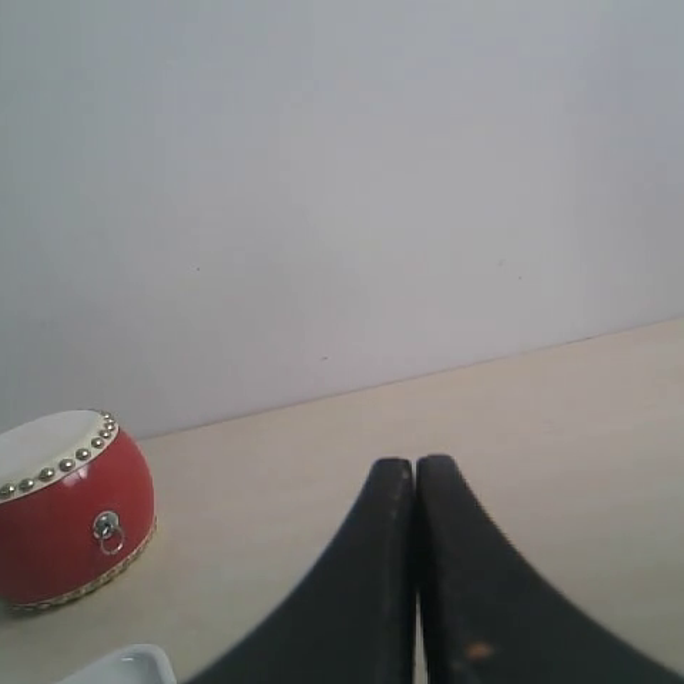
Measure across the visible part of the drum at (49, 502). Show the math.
Actual span ≈ 13.9 cm
Endpoints: (13, 429), (93, 590)
Span in pixels = sqrt((93 - 13)^2 + (590 - 429)^2) = 180 px
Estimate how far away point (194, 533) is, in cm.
54.6
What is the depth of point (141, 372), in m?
0.70
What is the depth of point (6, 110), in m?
0.60
